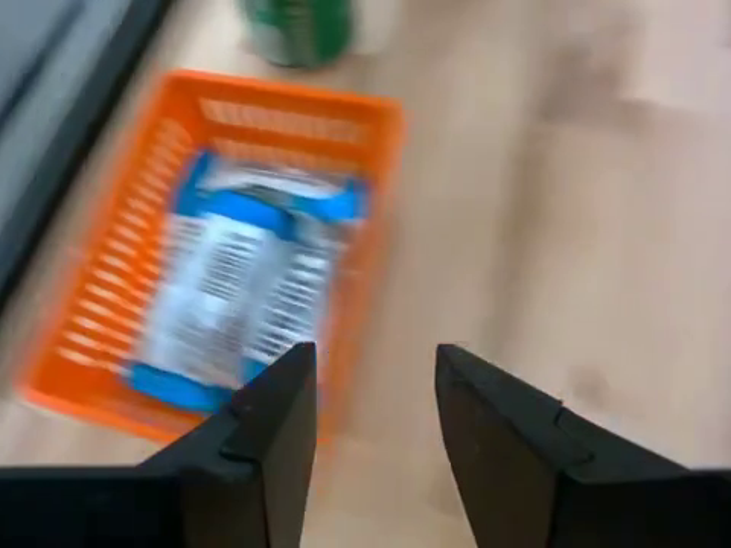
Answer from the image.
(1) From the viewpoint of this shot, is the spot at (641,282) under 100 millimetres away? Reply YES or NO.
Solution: NO.
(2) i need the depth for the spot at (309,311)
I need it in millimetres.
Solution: 202 millimetres.
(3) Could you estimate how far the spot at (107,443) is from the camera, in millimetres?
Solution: 216 millimetres.
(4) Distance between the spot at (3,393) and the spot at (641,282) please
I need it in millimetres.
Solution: 305 millimetres.
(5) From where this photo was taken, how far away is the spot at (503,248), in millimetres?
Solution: 239 millimetres.
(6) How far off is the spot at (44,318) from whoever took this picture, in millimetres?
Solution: 238 millimetres.
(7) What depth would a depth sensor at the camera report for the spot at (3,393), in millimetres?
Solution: 226 millimetres.
